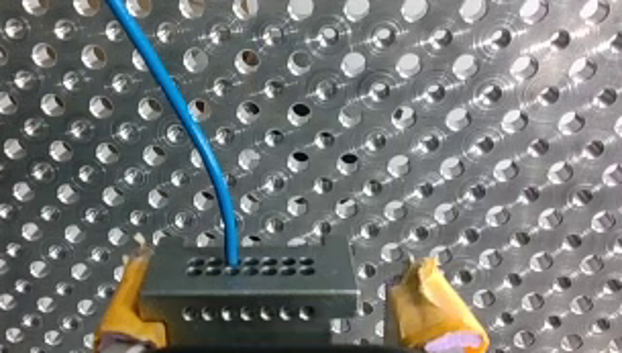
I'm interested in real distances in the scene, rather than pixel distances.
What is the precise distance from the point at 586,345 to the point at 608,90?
116 millimetres

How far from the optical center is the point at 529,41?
22.4cm

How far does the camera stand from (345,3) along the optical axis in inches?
8.73

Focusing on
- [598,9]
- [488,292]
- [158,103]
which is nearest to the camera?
[598,9]

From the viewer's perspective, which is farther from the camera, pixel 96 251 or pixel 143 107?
pixel 96 251

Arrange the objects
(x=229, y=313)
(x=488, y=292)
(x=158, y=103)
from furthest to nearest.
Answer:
(x=488, y=292) > (x=158, y=103) > (x=229, y=313)

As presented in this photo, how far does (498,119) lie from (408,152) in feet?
0.114

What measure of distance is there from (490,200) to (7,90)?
0.200m

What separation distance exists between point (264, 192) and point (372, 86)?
0.063 m

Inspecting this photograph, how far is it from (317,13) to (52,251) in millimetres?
162

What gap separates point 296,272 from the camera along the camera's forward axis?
12.2 cm

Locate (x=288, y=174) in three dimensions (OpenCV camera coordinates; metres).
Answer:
(-0.009, -0.001, 0.251)

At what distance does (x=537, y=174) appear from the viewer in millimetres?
245

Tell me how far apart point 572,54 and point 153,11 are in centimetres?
15.1

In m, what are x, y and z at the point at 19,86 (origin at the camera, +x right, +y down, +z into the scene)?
(-0.117, -0.036, 0.243)

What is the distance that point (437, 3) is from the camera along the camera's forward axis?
220 millimetres

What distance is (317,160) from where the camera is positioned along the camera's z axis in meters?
0.248

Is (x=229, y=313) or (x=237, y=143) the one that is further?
(x=237, y=143)

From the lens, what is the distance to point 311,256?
126 mm

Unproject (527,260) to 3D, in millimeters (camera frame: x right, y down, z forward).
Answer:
(89, 35, 261)

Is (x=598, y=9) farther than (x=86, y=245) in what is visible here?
No

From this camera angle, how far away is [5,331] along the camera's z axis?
297 mm

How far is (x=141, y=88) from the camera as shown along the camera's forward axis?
0.787 feet
